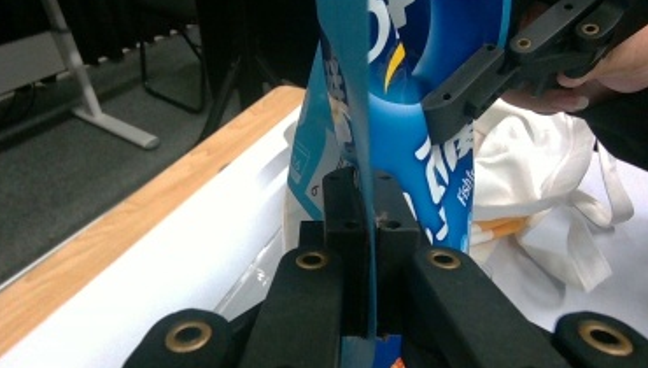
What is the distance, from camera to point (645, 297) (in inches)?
13.79

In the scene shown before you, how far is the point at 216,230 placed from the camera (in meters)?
0.392

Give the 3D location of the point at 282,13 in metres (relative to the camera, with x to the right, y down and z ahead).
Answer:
(-0.162, -0.670, 1.492)

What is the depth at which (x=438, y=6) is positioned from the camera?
0.471 ft

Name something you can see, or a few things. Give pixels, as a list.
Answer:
- bag (414, 100)

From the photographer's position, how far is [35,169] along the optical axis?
1430 mm

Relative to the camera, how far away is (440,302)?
0.061 m

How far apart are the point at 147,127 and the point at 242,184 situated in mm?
1413

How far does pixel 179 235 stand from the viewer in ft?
1.264

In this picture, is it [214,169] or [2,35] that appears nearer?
[214,169]

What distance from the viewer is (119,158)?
1.494 metres

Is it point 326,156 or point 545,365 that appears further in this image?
point 326,156

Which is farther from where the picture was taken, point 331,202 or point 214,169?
point 214,169

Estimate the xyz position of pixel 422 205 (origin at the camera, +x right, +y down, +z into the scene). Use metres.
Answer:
(0.040, 0.009, 0.153)

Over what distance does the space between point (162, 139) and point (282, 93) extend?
111.8 centimetres

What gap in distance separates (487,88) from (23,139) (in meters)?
1.941

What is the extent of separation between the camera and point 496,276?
361 mm

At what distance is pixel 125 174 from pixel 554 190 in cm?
144.0
